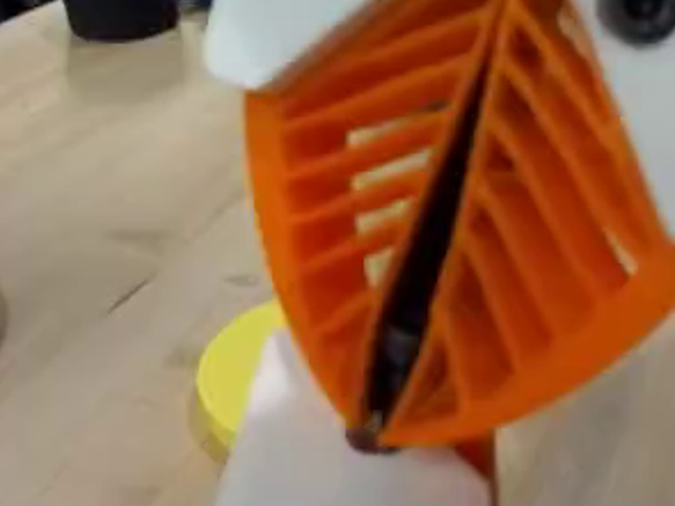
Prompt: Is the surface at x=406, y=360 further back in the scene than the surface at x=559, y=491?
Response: no

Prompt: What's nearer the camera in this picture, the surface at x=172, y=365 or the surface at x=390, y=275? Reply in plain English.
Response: It looks like the surface at x=390, y=275 is nearer.

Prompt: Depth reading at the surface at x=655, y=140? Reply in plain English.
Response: Roughly 4.3 inches.

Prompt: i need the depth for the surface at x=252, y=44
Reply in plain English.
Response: Close to 5.8 inches.

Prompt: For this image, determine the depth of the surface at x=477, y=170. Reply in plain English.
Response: I'd estimate 5.1 inches.

